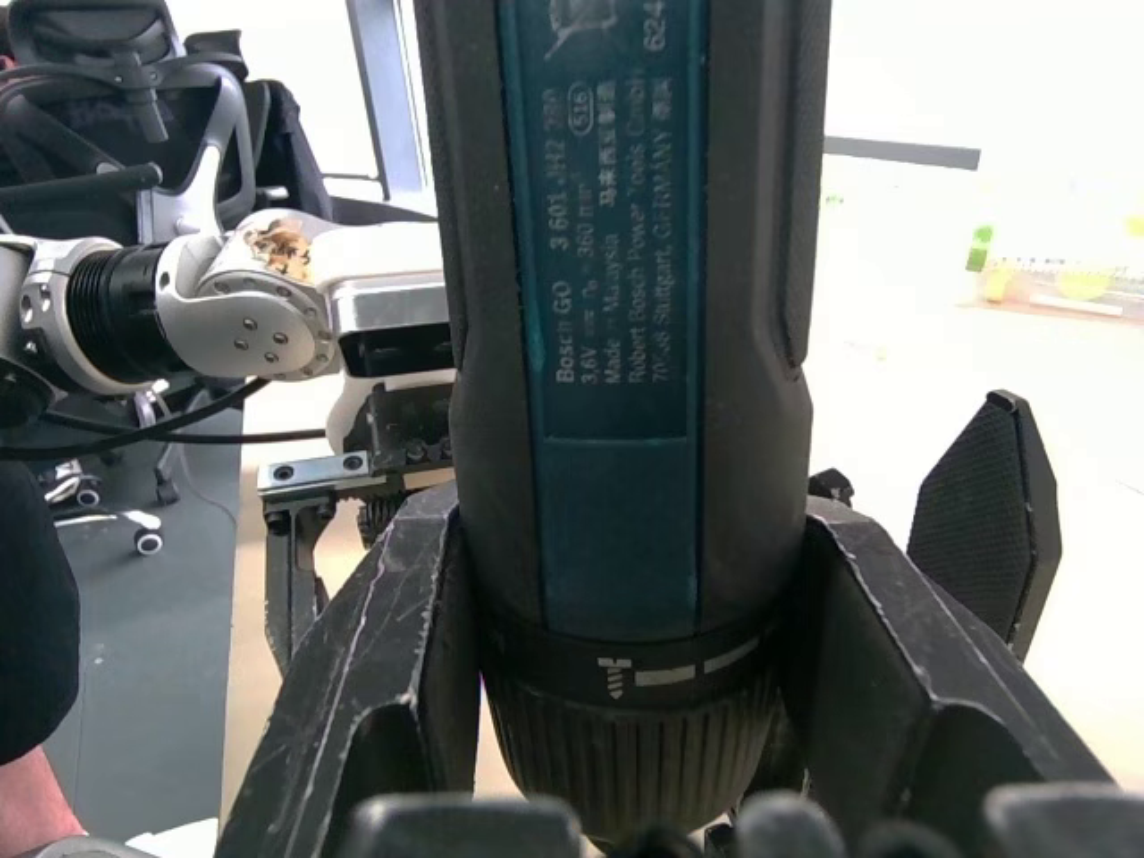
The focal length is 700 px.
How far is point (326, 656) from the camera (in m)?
0.06
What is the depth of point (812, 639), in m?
0.07
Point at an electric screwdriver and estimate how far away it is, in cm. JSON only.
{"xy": [630, 143], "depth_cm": 5.6}
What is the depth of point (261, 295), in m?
0.24
